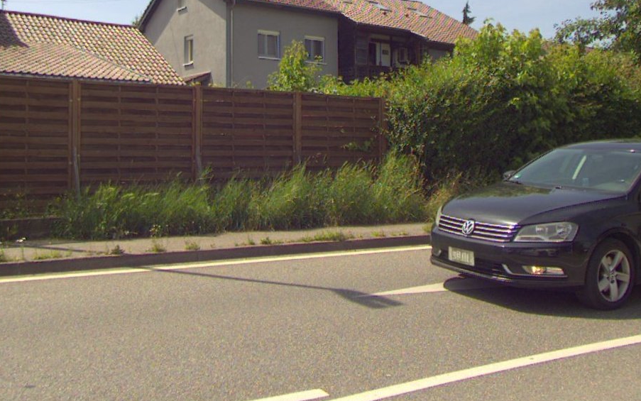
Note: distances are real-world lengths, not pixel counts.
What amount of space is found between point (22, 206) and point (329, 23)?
28012 millimetres

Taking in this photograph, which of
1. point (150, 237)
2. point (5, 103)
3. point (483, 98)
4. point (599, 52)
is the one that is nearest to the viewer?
point (150, 237)

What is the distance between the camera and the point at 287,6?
32910mm

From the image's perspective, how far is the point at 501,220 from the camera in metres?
7.30

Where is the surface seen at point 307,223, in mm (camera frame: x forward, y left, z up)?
(10171, 205, -316)

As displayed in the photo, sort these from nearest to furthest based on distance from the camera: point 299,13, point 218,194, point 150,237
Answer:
point 150,237, point 218,194, point 299,13

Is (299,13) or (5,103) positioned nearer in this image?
(5,103)

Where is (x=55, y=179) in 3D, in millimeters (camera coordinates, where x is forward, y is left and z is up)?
(9203, 3607, 262)

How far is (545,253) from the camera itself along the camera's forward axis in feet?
23.3

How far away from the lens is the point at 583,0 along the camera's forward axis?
1831cm

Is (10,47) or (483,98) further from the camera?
(10,47)

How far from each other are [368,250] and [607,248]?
112 inches

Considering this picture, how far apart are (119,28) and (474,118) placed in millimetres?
19412

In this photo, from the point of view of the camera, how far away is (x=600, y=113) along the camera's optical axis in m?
14.4

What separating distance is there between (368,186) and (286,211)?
5.26ft

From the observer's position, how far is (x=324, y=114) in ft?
39.2

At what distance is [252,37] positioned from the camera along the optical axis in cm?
3211

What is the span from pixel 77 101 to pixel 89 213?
156 centimetres

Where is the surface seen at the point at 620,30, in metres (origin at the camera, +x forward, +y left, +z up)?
(18.09, -7.47, 4.13)

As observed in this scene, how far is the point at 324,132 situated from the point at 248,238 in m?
3.89

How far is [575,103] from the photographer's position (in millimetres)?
13641

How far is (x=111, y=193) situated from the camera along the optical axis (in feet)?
30.1

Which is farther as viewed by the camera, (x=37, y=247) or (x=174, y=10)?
(x=174, y=10)
